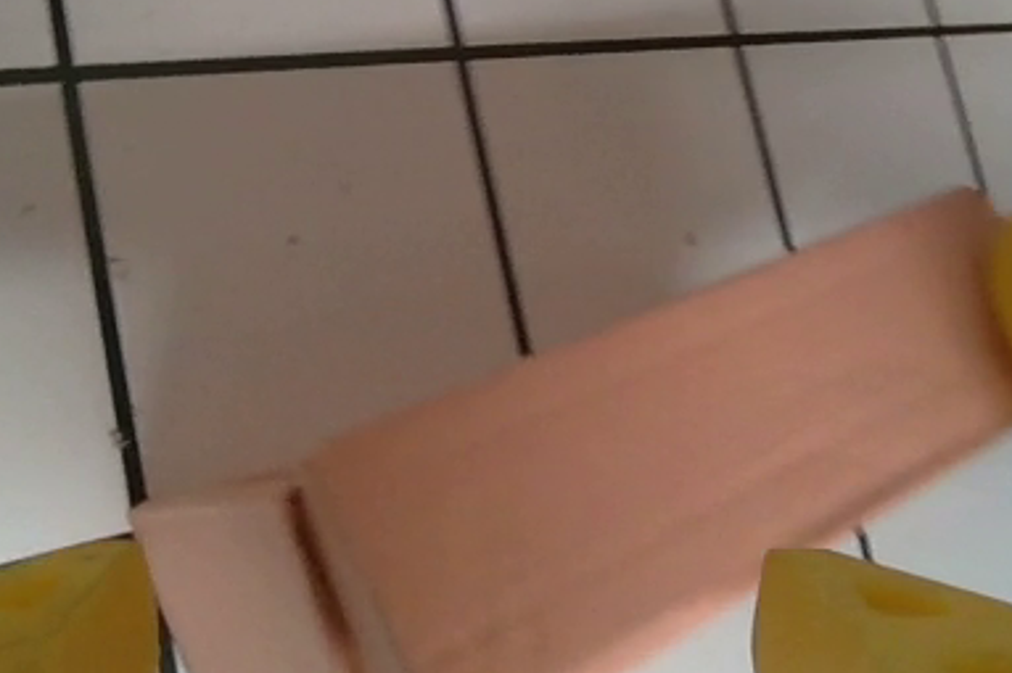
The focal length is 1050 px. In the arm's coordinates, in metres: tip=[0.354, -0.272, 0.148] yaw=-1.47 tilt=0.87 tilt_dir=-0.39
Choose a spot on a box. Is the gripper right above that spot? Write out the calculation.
Box: at (395, 600)
Spot straight below the gripper: (289, 573)
Gap right in the image ~ 0.009 m
Gap up in the image ~ -0.003 m
Image right, in the arm's axes = (cos(yaw), sin(yaw)) = (cos(-1.47), sin(-1.47)) = (0.101, -0.995)
Image up, in the arm's axes = (-sin(yaw), cos(yaw)) = (0.995, 0.101)
Move = gap right * image right + gap up * image up = 0.009 * (0.101, -0.995) + (-0.003) * (0.995, 0.101) = (-0.002, -0.009) m
New position = tip + move = (0.354, -0.272) + (-0.002, -0.009) = (0.352, -0.281) m
Length of the move = sqrt((-0.002)**2 + (-0.009)**2) = 0.009 m
Lined up (within 0.02 m)? 0.009 < 0.02, so yes
